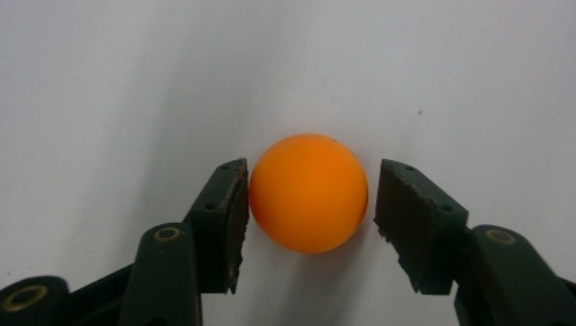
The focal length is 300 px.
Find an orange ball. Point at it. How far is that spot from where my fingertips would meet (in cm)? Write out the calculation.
Where the fingertips would meet: pixel (313, 182), depth ≈ 11.4 cm
Orange ball: pixel (309, 192), depth ≈ 8.1 cm
Forward = object depth - fingertip depth = 8.1 - 11.4 = -3.3 cm
Right of the fingertips ≈ -0.4 cm
Down from the fingertips ≈ 0.0 cm
Distance = √(forward² + right² + down²) = √((-3.3)² + (-0.4)² + 0.0²) = 3.3 cm
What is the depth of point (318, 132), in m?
0.131
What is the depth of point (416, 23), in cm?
12.8
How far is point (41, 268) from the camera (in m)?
0.144
